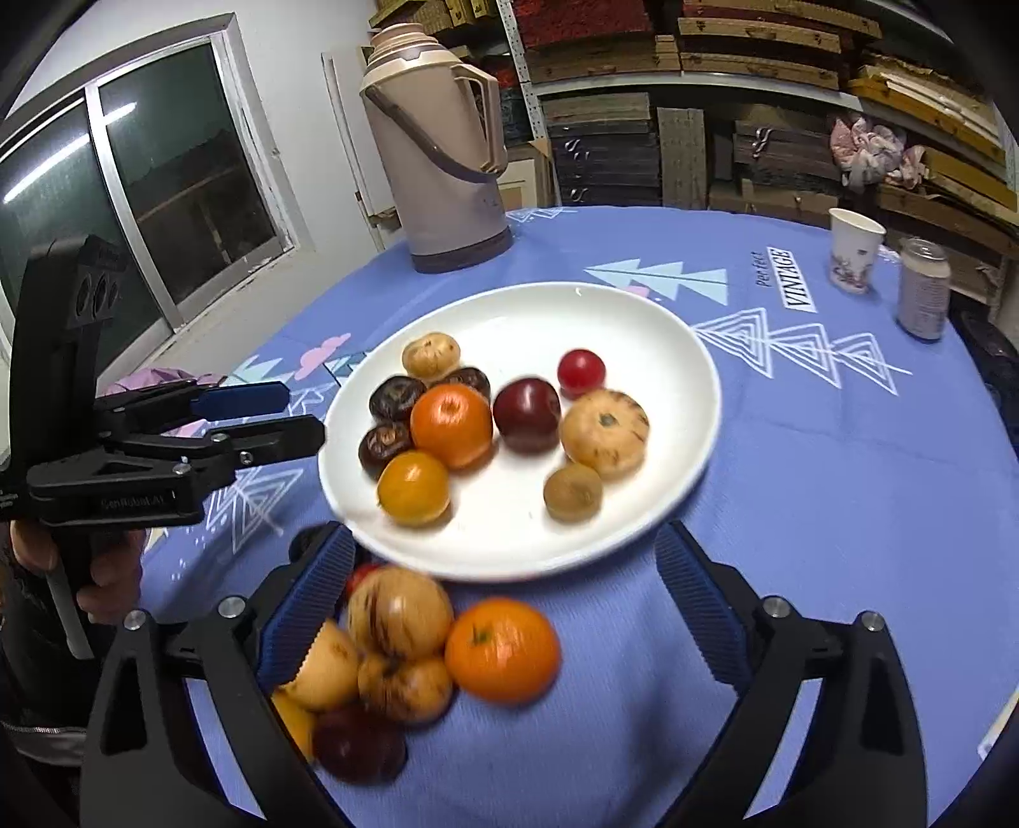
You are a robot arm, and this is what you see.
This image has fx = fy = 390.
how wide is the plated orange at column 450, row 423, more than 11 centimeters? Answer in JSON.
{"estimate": false}
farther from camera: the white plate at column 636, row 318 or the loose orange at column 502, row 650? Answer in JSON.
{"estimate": "white plate"}
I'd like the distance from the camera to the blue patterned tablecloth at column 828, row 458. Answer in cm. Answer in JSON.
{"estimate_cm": 17.6}
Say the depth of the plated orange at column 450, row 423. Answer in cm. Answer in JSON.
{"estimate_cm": 21.0}
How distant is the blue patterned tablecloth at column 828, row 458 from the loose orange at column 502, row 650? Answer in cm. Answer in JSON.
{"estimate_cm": 21.3}
